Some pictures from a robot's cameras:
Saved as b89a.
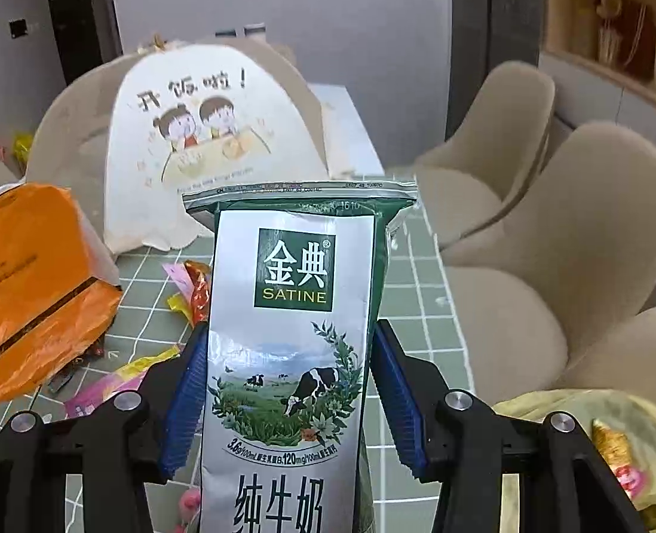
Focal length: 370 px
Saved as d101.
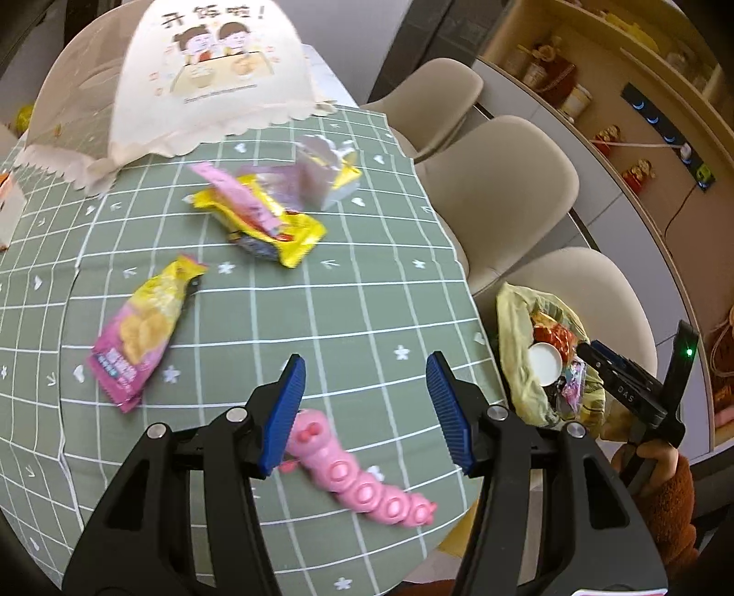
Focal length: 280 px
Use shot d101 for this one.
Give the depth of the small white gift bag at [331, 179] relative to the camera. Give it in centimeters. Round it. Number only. 26
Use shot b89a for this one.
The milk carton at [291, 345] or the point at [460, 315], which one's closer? milk carton at [291, 345]
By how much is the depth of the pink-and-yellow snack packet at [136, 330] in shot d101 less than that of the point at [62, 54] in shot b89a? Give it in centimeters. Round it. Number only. 215
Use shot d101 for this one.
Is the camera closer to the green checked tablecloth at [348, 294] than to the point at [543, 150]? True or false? True
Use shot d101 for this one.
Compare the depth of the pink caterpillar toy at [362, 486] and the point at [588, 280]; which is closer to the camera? pink caterpillar toy at [362, 486]
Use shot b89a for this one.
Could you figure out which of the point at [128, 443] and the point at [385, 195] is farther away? point at [385, 195]
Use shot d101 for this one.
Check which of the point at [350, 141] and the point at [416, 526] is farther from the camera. point at [350, 141]
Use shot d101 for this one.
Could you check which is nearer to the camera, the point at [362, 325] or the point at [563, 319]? point at [362, 325]
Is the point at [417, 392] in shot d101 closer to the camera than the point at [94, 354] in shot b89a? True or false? True
